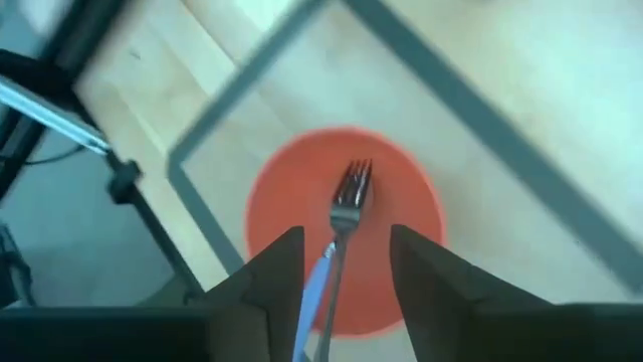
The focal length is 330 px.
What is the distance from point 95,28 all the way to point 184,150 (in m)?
0.206

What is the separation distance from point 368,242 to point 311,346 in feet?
0.382

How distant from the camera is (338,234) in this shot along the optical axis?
0.254 metres

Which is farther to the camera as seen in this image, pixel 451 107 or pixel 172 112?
pixel 172 112

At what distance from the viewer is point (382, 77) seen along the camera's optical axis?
284 mm

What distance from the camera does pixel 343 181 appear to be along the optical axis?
266 millimetres

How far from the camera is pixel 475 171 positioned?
0.841 feet

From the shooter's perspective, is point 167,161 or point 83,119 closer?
point 167,161

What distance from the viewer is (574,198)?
23.2 centimetres

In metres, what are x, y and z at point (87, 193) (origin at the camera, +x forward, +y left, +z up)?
(0.426, 0.304, -0.013)

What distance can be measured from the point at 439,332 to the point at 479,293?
0.052 feet

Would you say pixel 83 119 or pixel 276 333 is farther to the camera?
pixel 83 119

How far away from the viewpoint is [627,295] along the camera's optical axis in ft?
0.726

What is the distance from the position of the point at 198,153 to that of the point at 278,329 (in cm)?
32.4

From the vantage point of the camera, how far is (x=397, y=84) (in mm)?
279

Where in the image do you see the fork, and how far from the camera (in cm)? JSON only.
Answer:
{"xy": [340, 236], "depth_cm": 25.2}

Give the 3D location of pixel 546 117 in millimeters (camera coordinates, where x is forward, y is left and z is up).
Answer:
(239, -167, 49)

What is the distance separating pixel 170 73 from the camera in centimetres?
37.3
